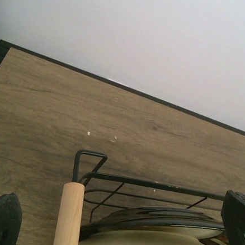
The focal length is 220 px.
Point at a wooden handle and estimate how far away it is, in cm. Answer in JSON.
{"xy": [69, 218], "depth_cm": 17.2}
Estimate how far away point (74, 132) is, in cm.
44.8
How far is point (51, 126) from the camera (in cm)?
43.3
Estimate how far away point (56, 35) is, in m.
0.502
